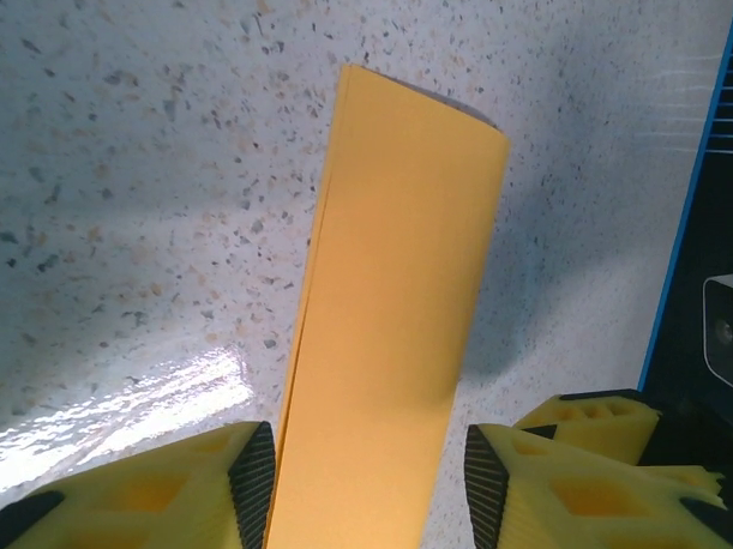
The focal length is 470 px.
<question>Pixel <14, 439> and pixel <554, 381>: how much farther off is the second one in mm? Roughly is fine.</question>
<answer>Around 248 mm</answer>
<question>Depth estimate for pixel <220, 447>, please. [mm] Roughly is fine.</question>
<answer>Around 77 mm</answer>
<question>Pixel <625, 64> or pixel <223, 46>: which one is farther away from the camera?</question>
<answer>Pixel <625, 64></answer>
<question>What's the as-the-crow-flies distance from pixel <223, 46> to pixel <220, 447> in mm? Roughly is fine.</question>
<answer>Around 86 mm</answer>
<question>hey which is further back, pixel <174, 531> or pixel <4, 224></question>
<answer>Pixel <4, 224></answer>
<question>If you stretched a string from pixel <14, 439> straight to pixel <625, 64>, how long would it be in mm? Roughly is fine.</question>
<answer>Around 348 mm</answer>
